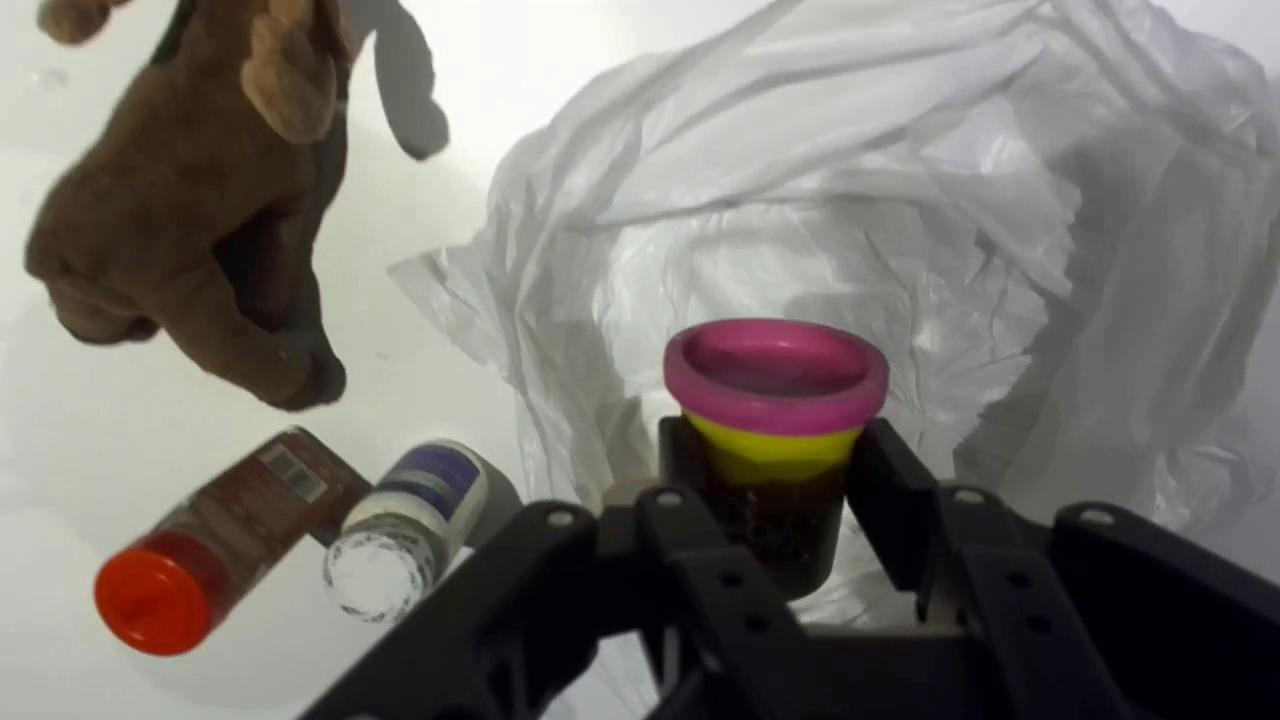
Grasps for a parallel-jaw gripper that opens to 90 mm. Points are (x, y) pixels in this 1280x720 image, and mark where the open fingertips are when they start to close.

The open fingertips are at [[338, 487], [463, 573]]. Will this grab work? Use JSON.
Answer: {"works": true}

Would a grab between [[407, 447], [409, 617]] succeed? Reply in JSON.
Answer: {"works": true}

